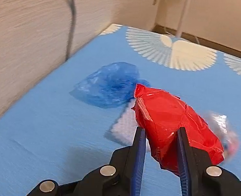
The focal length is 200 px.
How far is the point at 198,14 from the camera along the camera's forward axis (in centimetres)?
137.2

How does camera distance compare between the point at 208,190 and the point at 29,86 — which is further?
the point at 29,86

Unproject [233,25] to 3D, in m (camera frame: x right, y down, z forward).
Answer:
(0.872, -0.576, 1.327)

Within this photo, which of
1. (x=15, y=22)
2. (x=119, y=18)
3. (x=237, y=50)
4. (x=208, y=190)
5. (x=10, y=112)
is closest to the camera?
(x=208, y=190)

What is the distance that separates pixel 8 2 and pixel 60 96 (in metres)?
0.165

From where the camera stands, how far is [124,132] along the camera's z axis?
10.22 inches

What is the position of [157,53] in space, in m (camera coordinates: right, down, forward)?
(0.094, -0.115, 0.499)

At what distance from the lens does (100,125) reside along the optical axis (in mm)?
284

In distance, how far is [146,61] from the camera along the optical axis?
1.517ft

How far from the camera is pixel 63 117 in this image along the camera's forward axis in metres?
0.284

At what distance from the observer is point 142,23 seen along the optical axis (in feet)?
3.543

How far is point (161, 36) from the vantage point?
21.97 inches

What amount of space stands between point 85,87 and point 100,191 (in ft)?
0.850

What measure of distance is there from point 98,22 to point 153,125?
457 millimetres

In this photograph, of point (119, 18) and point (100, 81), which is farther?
point (119, 18)

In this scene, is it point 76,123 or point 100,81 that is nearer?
point 76,123

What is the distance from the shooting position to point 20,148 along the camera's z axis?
9.01 inches

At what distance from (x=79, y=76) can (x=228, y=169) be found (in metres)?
0.293

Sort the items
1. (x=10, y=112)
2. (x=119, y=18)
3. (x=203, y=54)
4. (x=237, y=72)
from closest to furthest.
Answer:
1. (x=10, y=112)
2. (x=237, y=72)
3. (x=203, y=54)
4. (x=119, y=18)

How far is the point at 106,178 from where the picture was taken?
0.076 m

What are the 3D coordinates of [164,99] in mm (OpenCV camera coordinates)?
(32, 1, 141)

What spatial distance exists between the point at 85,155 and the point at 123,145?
0.053 meters

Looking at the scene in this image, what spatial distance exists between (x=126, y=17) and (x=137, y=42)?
0.278 metres
